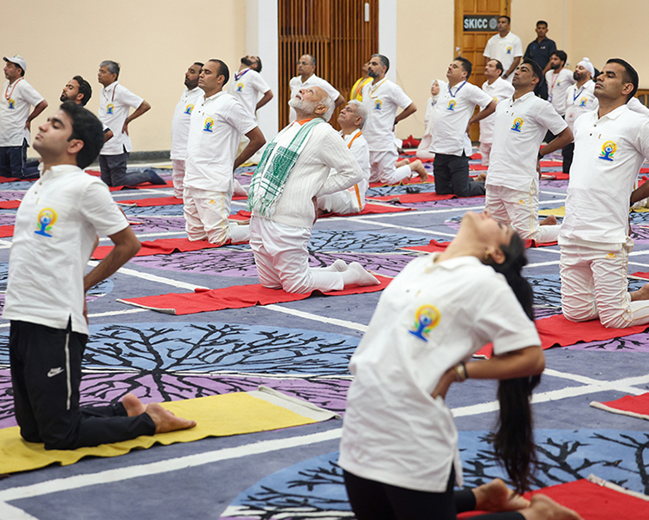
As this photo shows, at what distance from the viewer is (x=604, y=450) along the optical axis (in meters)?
3.41

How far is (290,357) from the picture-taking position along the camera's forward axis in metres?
4.67

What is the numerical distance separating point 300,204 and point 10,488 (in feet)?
10.5

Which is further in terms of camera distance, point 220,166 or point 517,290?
point 220,166

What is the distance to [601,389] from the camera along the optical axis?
164 inches

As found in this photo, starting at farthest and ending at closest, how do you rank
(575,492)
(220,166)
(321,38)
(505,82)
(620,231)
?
(321,38), (505,82), (220,166), (620,231), (575,492)

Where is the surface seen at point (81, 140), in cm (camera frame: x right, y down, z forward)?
(-85, -42, 339)

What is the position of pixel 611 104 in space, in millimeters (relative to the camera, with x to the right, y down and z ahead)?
(1550, -839, 5207)

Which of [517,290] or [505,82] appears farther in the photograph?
[505,82]

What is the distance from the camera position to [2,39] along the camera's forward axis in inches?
563

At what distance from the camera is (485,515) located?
100.0 inches

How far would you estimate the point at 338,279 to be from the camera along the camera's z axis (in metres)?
6.25

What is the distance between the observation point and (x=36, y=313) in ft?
10.7

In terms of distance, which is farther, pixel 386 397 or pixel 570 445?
pixel 570 445

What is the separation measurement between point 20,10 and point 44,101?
2407 millimetres

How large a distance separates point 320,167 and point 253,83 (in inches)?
318

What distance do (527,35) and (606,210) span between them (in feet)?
49.9

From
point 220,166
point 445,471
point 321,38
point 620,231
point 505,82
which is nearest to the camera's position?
point 445,471

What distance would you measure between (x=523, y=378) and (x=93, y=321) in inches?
136

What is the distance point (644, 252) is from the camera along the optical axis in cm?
769

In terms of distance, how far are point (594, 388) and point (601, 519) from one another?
1424 mm

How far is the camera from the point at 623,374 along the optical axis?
173 inches

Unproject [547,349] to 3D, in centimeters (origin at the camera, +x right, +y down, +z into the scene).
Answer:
(112, 45, 482)
